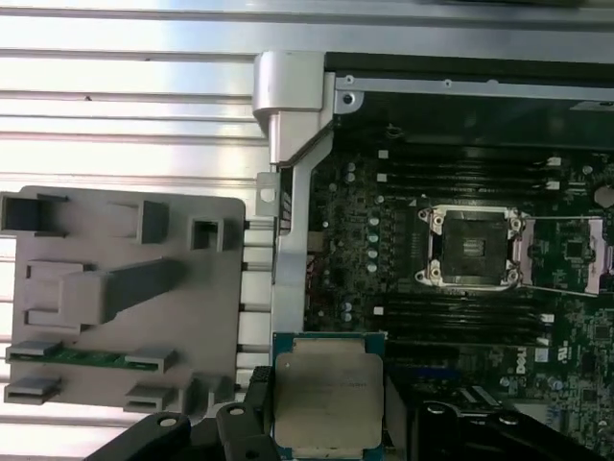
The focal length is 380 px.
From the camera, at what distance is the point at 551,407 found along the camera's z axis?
34.6 cm

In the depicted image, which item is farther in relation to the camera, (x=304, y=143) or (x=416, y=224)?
(x=416, y=224)

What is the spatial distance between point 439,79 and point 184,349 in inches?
12.29

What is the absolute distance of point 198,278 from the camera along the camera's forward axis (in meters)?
0.36

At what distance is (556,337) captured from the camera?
345 millimetres

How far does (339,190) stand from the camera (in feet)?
1.14

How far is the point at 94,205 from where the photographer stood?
0.36 m

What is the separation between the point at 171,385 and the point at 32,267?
0.17m

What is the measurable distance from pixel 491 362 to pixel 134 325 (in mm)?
336

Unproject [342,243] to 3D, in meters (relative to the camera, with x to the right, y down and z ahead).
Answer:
(0.034, 0.007, 0.345)

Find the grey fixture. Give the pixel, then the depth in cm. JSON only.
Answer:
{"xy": [207, 317], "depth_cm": 36.1}

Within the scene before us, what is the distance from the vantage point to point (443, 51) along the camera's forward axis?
1.169 feet

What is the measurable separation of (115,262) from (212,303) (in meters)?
0.10

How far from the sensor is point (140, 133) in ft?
1.19

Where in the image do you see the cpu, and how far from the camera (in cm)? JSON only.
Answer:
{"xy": [326, 400], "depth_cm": 15.0}

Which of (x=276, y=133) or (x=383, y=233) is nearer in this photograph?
(x=276, y=133)

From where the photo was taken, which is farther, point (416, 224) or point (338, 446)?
point (416, 224)

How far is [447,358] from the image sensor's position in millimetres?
347

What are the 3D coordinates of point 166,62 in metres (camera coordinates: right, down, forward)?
(-0.133, -0.166, 0.361)
